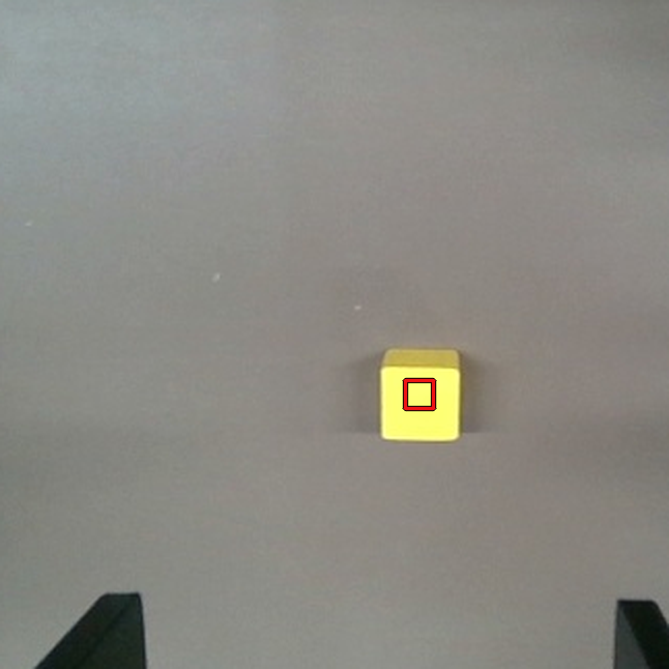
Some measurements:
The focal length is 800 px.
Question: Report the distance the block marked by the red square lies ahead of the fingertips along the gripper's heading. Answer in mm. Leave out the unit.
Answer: 347

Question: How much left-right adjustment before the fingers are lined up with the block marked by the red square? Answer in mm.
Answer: 1 to the right

